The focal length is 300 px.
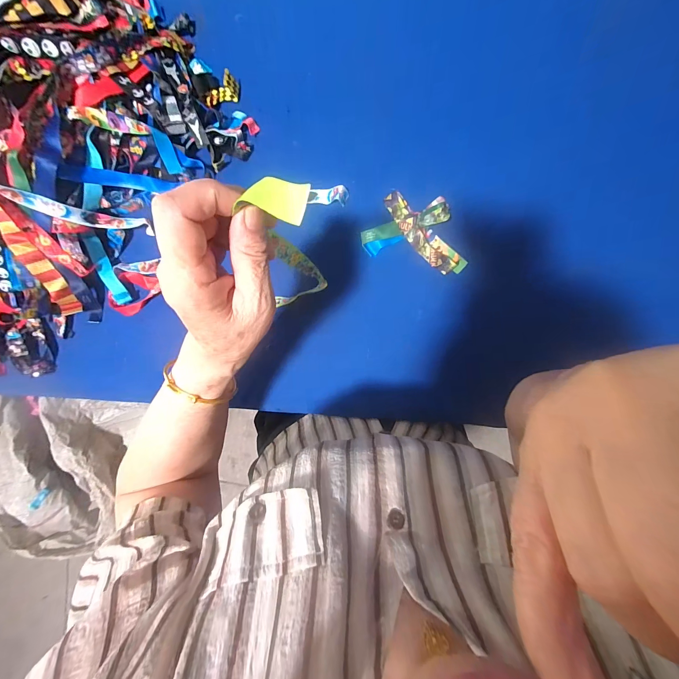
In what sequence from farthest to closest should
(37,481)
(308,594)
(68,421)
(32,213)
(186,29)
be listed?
(37,481)
(68,421)
(186,29)
(32,213)
(308,594)

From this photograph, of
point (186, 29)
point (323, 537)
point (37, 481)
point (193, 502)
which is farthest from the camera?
point (37, 481)

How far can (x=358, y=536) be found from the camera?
0.685 feet

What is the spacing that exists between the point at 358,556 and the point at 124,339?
493 mm

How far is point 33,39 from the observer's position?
1.131 ft

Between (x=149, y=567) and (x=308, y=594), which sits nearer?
(x=308, y=594)

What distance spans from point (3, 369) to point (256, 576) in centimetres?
57.1

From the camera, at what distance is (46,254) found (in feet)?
1.31

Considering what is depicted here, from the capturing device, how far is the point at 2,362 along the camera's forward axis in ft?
1.53

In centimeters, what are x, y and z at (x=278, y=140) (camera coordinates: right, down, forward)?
(-8.8, -28.7, 42.9)

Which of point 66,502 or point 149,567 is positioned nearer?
point 149,567

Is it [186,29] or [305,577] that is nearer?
[305,577]

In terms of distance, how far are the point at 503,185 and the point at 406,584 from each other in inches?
34.39

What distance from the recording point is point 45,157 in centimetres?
35.8

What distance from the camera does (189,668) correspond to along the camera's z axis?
154mm

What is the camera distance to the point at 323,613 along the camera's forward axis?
16.6 cm

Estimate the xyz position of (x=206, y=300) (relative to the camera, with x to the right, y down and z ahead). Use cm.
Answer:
(-7.9, -2.3, 17.6)

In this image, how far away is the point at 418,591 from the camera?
18.3 cm

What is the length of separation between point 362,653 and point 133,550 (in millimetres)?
185

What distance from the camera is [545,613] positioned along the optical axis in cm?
8.5

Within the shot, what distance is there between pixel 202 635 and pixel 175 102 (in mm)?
561

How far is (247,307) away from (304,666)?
195 mm

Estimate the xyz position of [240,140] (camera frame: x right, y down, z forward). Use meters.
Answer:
(-0.136, -0.273, 0.408)
